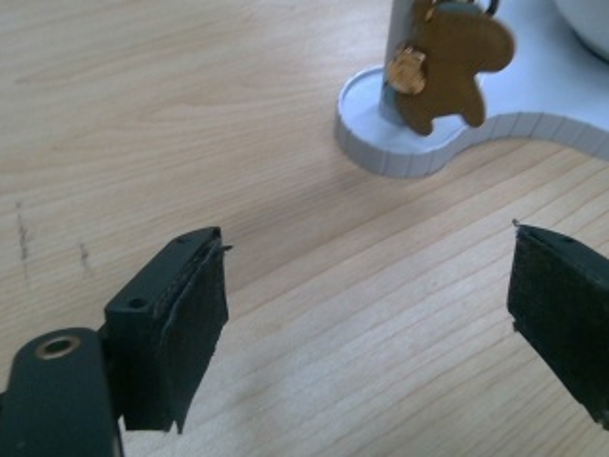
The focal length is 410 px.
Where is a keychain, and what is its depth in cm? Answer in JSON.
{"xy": [459, 46], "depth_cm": 14.0}
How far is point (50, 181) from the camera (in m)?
0.18
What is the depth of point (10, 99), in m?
0.20
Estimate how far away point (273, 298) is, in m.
0.15
